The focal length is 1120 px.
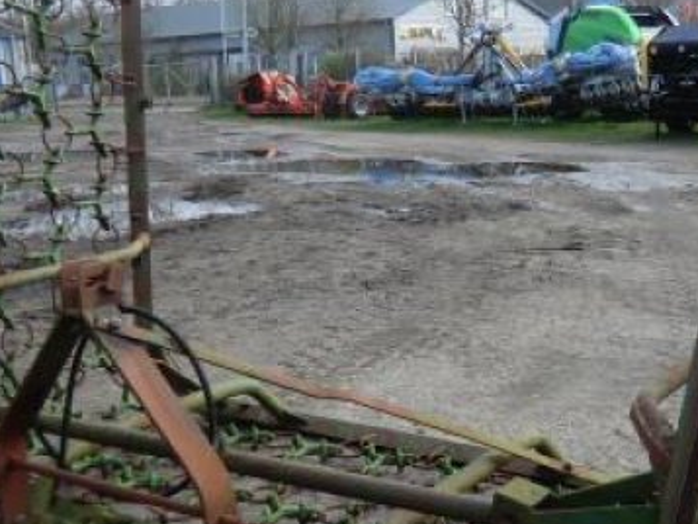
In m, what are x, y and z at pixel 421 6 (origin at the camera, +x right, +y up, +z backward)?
(3.65, 12.56, -56.61)

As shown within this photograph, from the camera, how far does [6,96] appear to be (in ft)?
12.9

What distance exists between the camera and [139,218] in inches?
162

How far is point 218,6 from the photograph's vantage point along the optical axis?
61.3 metres

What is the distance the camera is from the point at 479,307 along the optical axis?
634 centimetres

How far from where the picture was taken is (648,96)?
16778mm

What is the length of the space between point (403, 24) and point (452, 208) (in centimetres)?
4639

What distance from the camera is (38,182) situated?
426 cm

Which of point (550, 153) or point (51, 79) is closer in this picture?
point (51, 79)

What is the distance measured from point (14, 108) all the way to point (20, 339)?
2319mm

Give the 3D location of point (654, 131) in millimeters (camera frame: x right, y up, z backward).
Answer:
(4837, 2056, -17659)

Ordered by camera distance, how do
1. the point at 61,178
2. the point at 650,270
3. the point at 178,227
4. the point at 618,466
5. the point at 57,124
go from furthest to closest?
the point at 61,178 > the point at 178,227 > the point at 650,270 > the point at 57,124 > the point at 618,466

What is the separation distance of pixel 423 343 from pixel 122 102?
2002 mm

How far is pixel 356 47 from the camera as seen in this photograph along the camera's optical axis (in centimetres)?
5227

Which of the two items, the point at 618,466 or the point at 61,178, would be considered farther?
the point at 61,178

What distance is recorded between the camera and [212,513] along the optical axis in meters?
2.58

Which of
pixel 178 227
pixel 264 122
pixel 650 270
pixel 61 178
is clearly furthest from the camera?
pixel 264 122

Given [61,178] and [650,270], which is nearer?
[650,270]

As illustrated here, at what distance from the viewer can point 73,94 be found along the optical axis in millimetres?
5162

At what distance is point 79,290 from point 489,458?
3.99 ft

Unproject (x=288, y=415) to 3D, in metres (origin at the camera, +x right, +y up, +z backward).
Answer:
(-0.22, -0.55, -4.03)

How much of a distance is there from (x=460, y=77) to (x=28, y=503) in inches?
818

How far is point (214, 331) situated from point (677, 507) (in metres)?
4.21
